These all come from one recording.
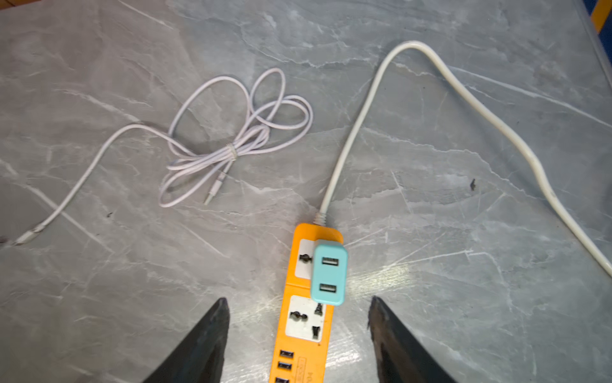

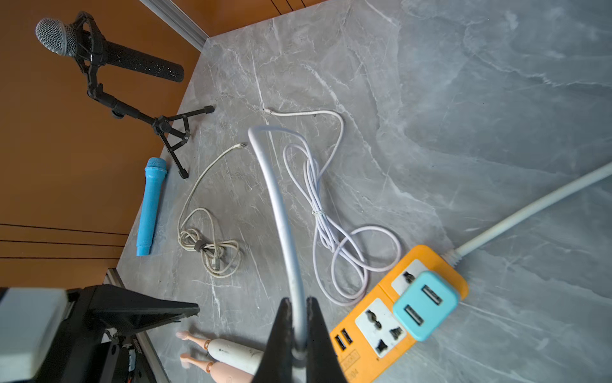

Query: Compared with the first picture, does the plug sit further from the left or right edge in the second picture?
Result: Left
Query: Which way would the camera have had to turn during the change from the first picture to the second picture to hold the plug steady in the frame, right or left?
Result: Right
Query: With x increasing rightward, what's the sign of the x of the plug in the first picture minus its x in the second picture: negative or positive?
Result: Negative
